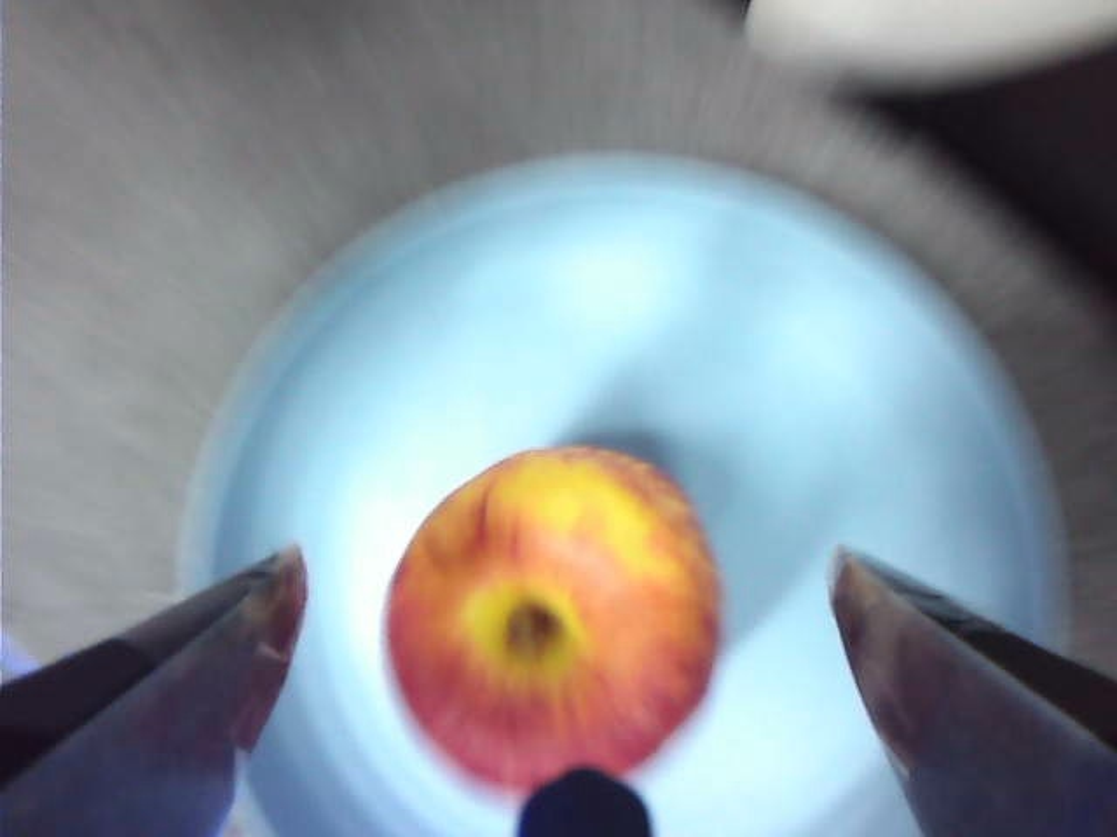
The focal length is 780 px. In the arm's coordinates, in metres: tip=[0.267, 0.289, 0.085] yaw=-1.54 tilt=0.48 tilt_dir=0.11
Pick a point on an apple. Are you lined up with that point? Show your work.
Apple: pixel (550, 611)
Spot straight below the gripper: (571, 567)
Offset right in the picture: about -0.003 m
Offset up in the picture: about -0.008 m
Picture right, in the arm's axes = (cos(yaw), sin(yaw)) = (cos(-1.54), sin(-1.54)) = (0.031, -1.000)
Picture up, in the arm's axes = (-sin(yaw), cos(yaw)) = (1.000, 0.031)
Move = offset right * picture right + offset up * picture up = -0.003 * (0.031, -1.000) + (-0.008) * (1.000, 0.031) = (-0.008, 0.003) m
Target = tip + move = (0.267, 0.289) + (-0.008, 0.003) = (0.259, 0.292) m
Length of the move = sqrt((-0.008)^2 + 0.003^2) = 0.009 m
Lined up (within 0.02 m)? 0.009 < 0.02, so yes
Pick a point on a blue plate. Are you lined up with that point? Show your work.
Blue plate: pixel (838, 401)
Spot straight below the gripper: (571, 567)
Offset right in the picture: about 0.065 m
Offset up in the picture: about 0.038 m
Picture right, in the arm's axes = (cos(yaw), sin(yaw)) = (cos(-1.54), sin(-1.54)) = (0.031, -1.000)
Picture up, in the arm's axes = (-sin(yaw), cos(yaw)) = (1.000, 0.031)
Move = offset right * picture right + offset up * picture up = 0.065 * (0.031, -1.000) + 0.038 * (1.000, 0.031) = (0.040, -0.064) m
Target = tip + move = (0.267, 0.289) + (0.040, -0.064) = (0.307, 0.225) m
Length of the move = sqrt(0.040^2 + (-0.064)^2) = 0.075 m
Lined up (within 0.02 m)? 0.075 >= 0.02, so no
